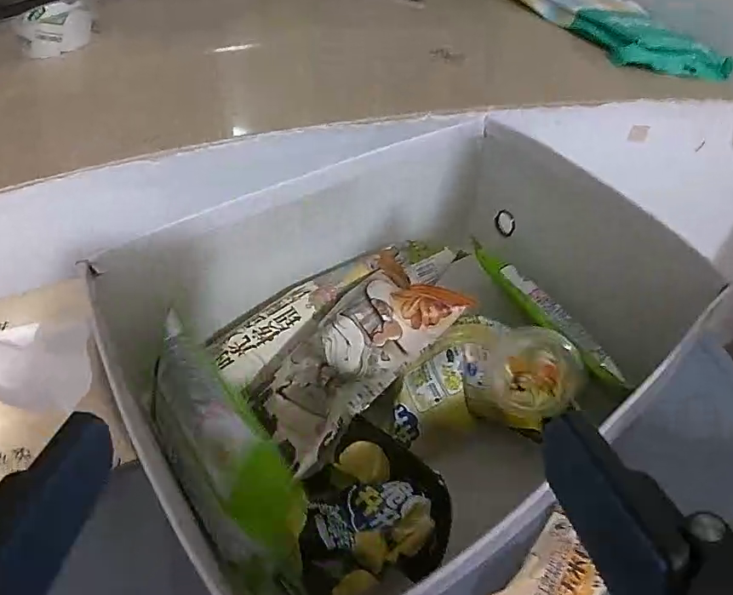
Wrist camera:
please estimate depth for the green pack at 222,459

18.7 cm.

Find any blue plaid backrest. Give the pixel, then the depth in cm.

Not visible.

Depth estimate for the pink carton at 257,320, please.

Can't see any pink carton.

